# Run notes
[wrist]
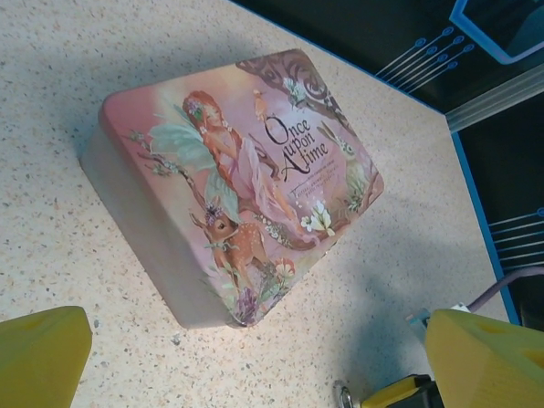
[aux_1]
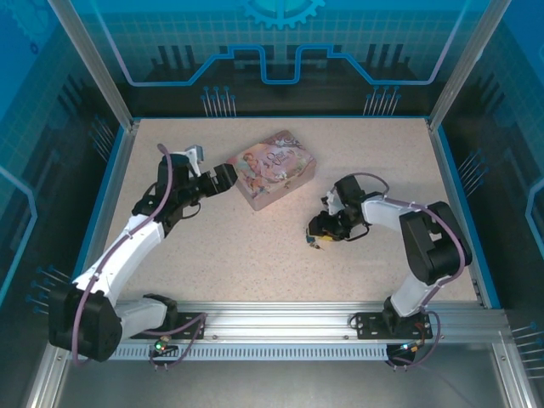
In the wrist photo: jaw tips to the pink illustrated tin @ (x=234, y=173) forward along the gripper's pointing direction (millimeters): 178
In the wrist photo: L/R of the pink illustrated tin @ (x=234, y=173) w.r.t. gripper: left
